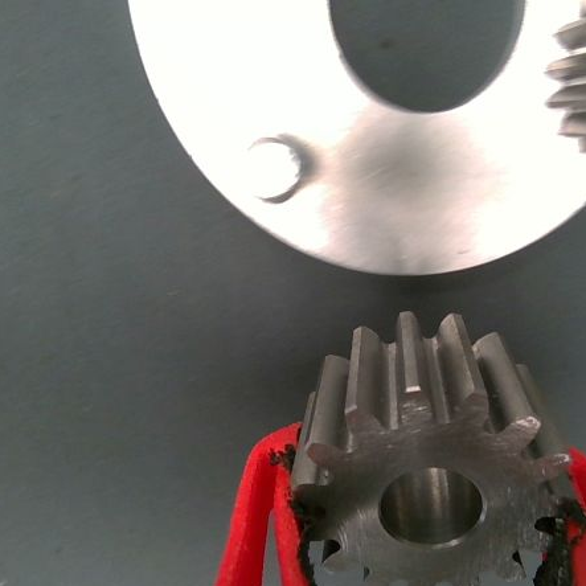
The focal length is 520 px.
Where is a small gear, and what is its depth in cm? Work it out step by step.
Position in the image: (402, 468)
Edges: (302, 506), (535, 415)
Size in pixels = √((535 - 302)² + (506 - 415)²) = 250 px
Physical size ≈ 3.6 cm
Distance = focal length × physical size / size in pixels = 520 × 3.6 / 250 = 7.5 cm
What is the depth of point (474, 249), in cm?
15.1
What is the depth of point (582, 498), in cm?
7.8
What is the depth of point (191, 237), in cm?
14.6
